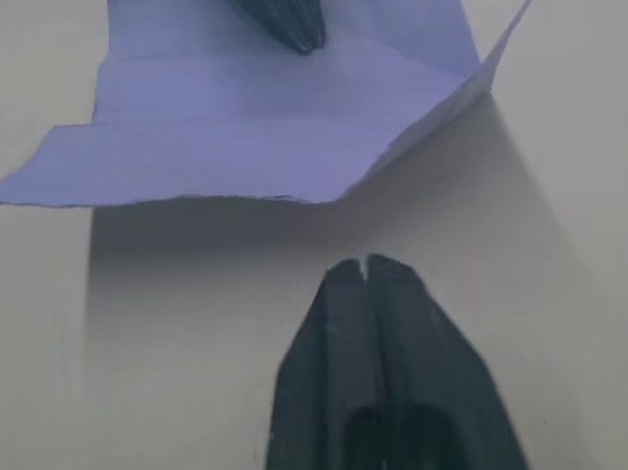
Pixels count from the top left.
lens-to-surface at 115,28 distance (meters) = 0.179
the surface at 115,28 to the surface at 404,219 dist (meters) = 0.145
greater camera distance (the surface at 326,55, the surface at 84,409) = surface at 326,55
the surface at 372,2 vs the surface at 404,219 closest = surface at 404,219
the surface at 192,76 camera range (meters) = 0.164
distance from camera to the surface at 142,61 (meters) = 0.170
